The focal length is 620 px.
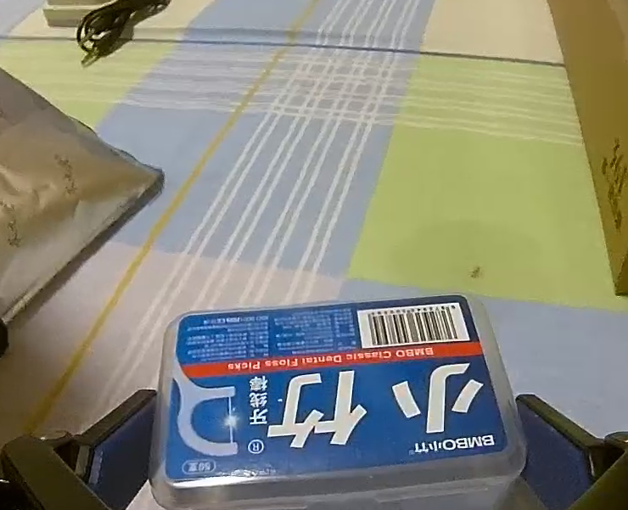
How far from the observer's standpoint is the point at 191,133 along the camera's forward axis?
287 millimetres

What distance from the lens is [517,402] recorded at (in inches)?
5.01

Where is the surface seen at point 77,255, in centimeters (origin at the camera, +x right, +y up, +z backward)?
(-9.1, 0.0, -23.2)

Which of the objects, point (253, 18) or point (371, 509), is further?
point (253, 18)

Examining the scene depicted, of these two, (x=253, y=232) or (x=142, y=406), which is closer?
(x=142, y=406)

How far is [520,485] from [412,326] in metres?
0.047

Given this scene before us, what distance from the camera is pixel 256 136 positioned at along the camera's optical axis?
282 millimetres

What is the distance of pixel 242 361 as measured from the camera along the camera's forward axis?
0.135 metres

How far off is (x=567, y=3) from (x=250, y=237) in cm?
21.3

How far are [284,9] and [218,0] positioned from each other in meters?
0.052

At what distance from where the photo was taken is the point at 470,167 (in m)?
0.255

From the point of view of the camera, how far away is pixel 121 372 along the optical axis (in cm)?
19.2

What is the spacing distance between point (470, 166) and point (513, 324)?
0.084 m

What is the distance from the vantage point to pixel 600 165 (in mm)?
229

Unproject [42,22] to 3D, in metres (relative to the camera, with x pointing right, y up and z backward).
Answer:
(-0.198, 0.168, -0.410)

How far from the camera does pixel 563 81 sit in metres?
0.303

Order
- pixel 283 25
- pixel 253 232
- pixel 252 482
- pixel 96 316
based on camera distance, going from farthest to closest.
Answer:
pixel 283 25 → pixel 253 232 → pixel 96 316 → pixel 252 482

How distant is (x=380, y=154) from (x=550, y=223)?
78 millimetres

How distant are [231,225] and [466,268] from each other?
0.290 ft

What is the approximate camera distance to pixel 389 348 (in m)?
0.135

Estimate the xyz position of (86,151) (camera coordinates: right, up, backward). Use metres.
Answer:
(-0.087, 0.039, -0.230)

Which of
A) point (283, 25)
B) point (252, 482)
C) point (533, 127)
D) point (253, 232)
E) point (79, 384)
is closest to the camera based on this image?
point (252, 482)

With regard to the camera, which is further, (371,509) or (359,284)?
(359,284)
